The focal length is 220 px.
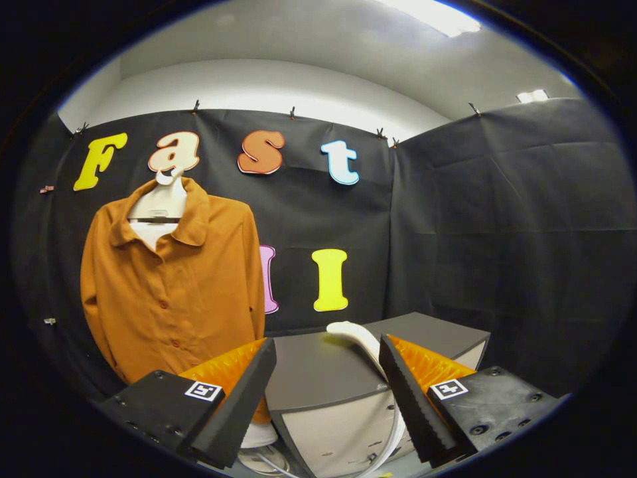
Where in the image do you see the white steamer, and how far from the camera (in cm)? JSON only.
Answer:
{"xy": [357, 335], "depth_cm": 42.1}

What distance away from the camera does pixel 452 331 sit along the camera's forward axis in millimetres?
425

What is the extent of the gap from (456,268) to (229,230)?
0.89m

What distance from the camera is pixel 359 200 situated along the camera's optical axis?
3.481 ft

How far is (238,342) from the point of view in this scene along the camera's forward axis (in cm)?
36.0

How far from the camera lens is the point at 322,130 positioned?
1.02 metres

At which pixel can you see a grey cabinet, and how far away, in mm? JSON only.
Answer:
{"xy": [324, 385], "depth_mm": 292}

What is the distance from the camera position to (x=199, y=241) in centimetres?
37.4

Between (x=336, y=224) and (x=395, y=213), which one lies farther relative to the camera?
(x=395, y=213)

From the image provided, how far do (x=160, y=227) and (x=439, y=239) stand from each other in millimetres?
1037

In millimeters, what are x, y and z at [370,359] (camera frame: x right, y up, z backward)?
(105, -285, -376)

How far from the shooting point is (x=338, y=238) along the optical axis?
1002 mm

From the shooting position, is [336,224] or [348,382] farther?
[336,224]

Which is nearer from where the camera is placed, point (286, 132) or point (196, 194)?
point (196, 194)

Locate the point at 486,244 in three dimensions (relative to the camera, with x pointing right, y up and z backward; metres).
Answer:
(0.666, -0.017, -0.680)

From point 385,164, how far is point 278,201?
2.219ft

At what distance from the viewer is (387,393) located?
26.0cm

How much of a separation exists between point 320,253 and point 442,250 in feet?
1.85

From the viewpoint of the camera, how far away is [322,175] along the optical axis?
3.248ft
